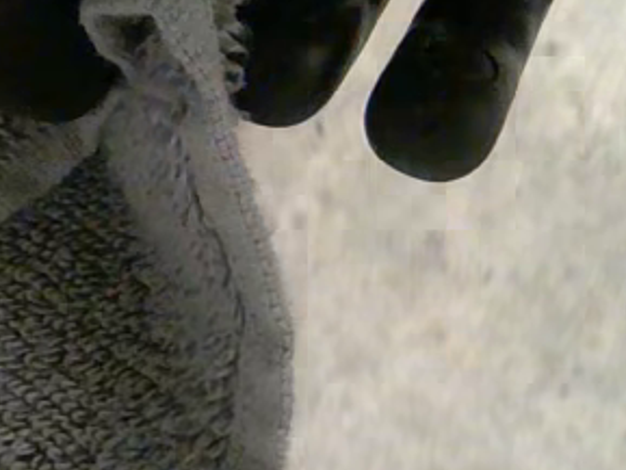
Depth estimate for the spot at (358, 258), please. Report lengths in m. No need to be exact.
I'd estimate 0.69 meters.
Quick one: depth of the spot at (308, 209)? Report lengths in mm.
About 693 millimeters.
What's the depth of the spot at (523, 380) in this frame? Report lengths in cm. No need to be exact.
Maybe 66 centimeters.
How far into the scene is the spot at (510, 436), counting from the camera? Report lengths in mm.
Around 661 millimeters.
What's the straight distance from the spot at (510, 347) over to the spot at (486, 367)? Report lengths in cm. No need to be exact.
Looks like 2 centimeters.
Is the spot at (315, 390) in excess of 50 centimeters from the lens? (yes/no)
Yes.
